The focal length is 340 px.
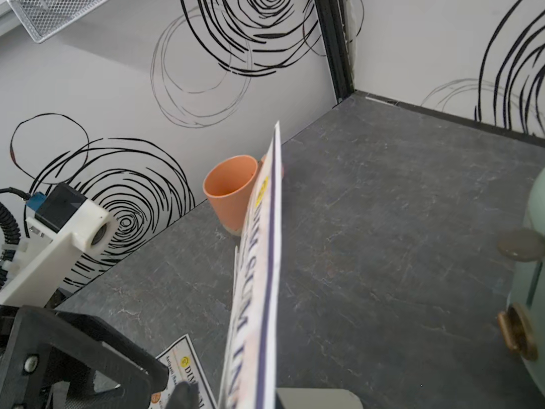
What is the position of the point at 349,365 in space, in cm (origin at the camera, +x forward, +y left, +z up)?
(35.9, -7.5, -15.3)

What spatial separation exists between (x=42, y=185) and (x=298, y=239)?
44.5cm

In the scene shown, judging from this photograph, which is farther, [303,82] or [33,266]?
[303,82]

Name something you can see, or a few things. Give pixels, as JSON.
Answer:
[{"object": "sheet", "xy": [258, 268]}]

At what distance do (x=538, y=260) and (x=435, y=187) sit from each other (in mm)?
245

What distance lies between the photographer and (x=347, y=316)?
396 mm

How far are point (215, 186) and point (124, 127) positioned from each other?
212mm

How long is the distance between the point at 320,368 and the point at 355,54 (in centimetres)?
59.0

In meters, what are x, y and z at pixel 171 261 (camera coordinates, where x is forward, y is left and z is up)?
(0.550, 0.173, -0.090)

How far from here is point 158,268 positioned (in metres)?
0.547

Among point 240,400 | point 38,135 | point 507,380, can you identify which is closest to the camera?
point 240,400

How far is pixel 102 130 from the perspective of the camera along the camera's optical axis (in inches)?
21.83

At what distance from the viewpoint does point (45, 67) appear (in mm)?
473

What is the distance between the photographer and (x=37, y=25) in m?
0.391

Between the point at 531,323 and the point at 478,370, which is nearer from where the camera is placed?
the point at 531,323

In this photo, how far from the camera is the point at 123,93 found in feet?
1.805

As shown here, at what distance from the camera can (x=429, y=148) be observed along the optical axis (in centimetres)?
54.7

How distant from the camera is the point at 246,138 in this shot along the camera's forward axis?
710 mm
